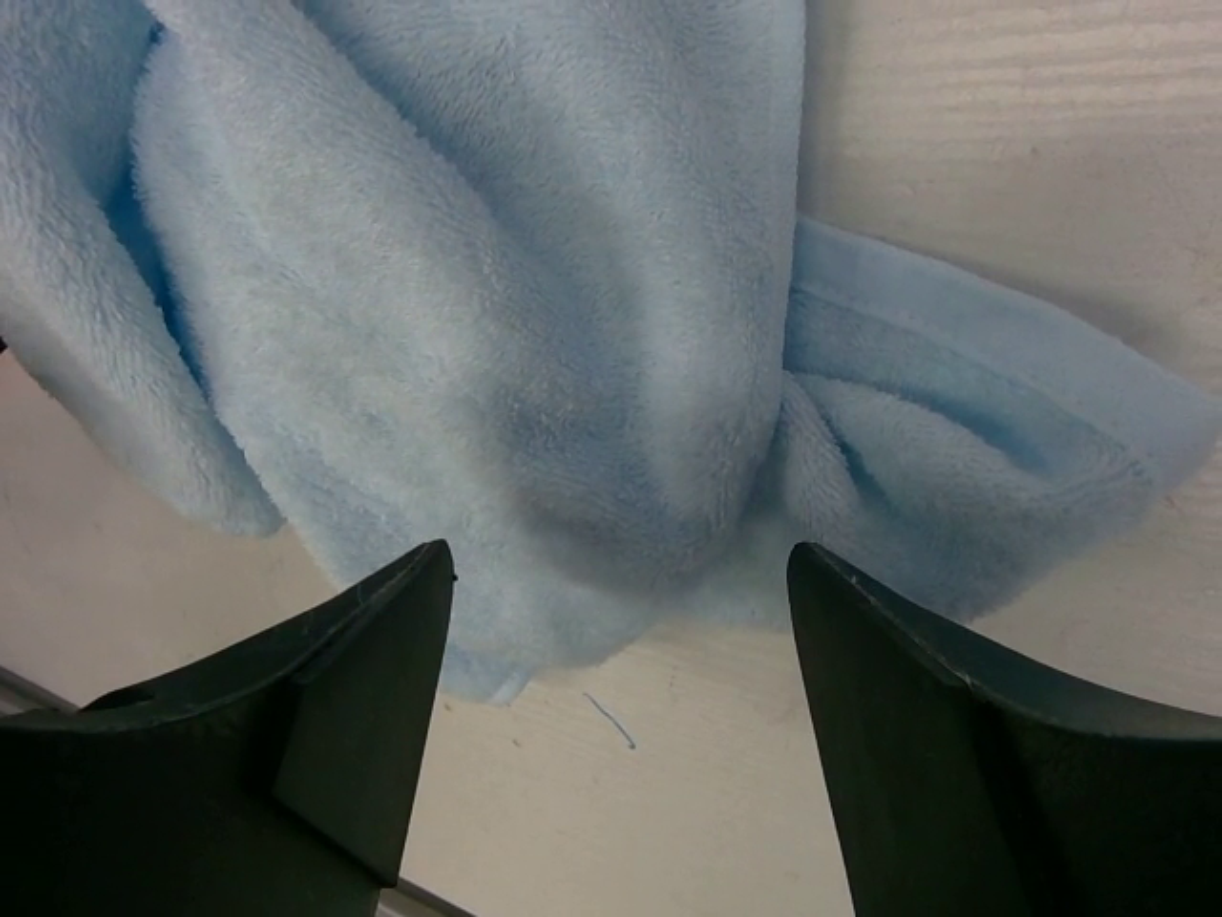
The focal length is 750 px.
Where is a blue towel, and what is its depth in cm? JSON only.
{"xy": [499, 304], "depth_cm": 14.1}
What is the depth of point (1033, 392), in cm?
13.0
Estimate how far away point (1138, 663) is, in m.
0.161
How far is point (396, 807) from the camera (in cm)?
11.4
